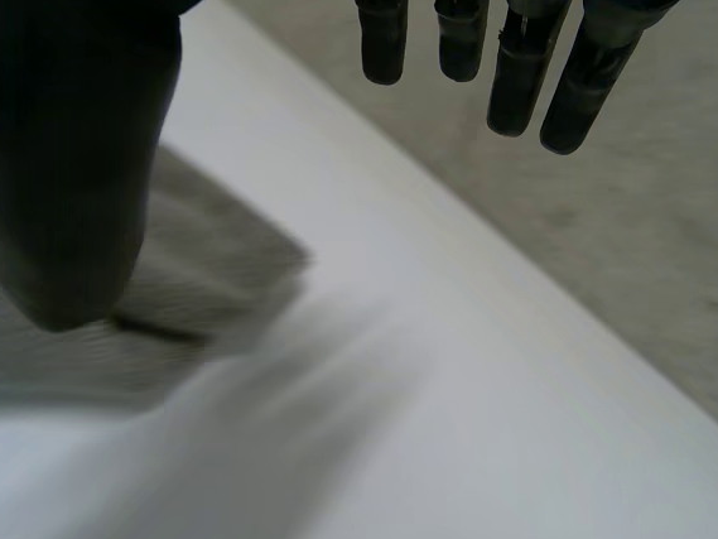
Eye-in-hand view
- The spot at [673, 505] vs the spot at [690, 332], which is nearer the lens?
- The spot at [673, 505].
- Say whether the spot at [385, 294] sits closer to the lens than the spot at [625, 290] does. Yes or no?
- Yes.
- camera to the spot at [533, 241] distance pls
[m]
- 0.674 m.
- what is distance between the spot at [625, 290] and the spot at [393, 235]
[m]
- 0.318 m.
- Compute the depth of the spot at [393, 235] in camera coordinates. [m]
- 0.553 m.
- Depth reading at the spot at [587, 255], in m?
- 0.642 m.
